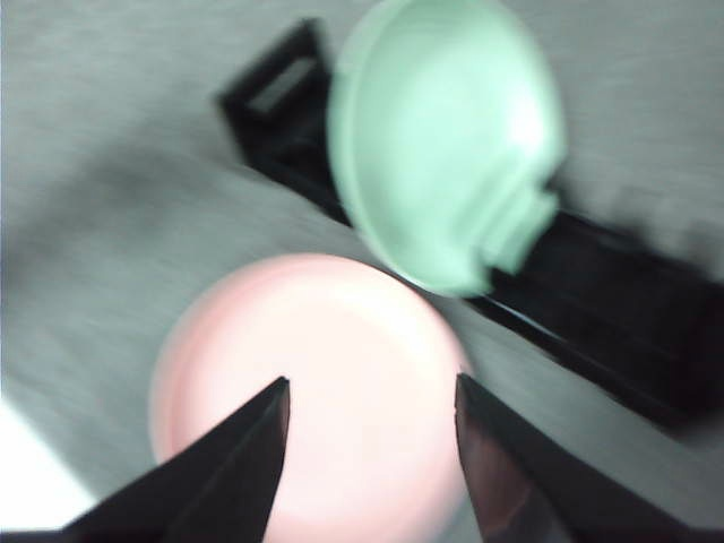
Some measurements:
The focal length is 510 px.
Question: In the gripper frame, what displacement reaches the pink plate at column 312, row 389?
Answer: Left by 0.042m; down by 0.140m; forward by 0.205m.

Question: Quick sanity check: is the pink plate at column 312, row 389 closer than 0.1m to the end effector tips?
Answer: No.

